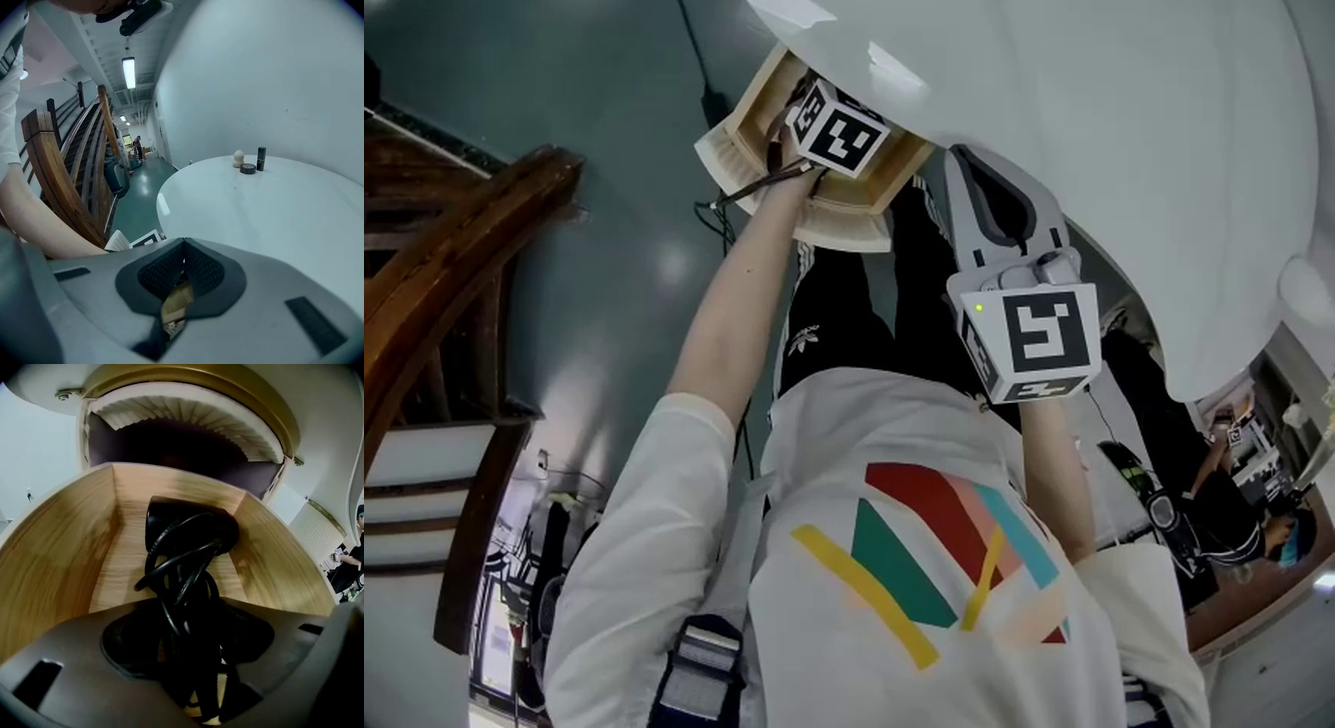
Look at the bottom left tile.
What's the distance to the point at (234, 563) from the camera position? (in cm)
16.8 centimetres
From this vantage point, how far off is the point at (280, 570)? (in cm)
9.4 centimetres
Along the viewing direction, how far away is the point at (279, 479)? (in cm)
11.2 centimetres
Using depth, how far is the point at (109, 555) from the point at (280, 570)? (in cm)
21.3 centimetres
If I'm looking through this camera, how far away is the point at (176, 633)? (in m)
0.074 metres
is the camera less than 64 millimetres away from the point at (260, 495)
no
